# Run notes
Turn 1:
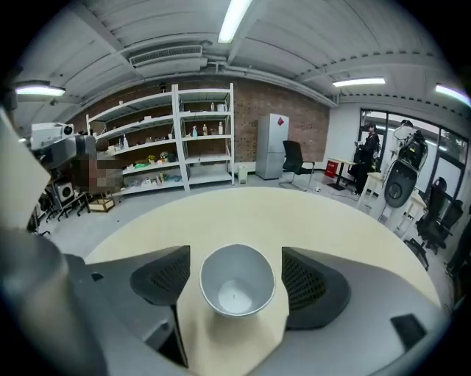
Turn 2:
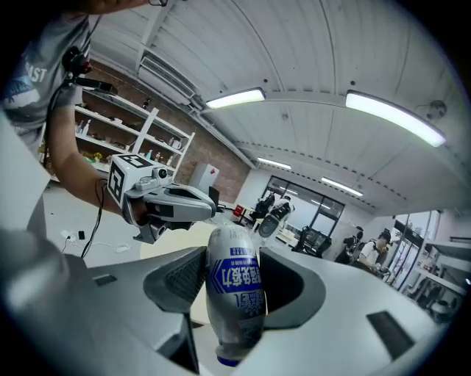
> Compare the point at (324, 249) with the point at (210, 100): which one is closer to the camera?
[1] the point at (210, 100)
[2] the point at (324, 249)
1
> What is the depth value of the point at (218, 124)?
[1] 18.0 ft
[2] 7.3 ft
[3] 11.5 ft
3
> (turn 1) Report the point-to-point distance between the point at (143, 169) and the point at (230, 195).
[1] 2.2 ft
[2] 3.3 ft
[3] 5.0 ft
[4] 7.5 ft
4
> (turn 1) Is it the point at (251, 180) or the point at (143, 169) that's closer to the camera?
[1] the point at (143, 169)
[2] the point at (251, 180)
1
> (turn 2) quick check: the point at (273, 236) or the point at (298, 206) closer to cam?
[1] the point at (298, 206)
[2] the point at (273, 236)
2
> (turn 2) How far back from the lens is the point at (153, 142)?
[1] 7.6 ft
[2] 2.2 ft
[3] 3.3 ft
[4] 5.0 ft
1
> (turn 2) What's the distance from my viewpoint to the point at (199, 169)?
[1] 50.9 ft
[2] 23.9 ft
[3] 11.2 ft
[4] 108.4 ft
3
